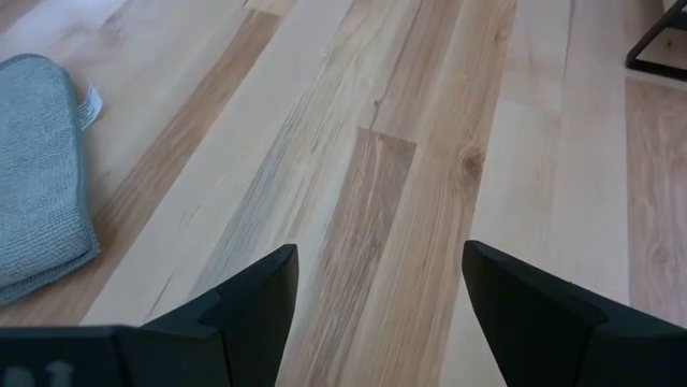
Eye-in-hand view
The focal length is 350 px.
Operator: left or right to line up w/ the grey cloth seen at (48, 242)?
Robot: left
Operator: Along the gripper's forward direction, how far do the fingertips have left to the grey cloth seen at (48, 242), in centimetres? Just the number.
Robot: 5.6
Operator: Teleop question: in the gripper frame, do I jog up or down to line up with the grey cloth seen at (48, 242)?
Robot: down
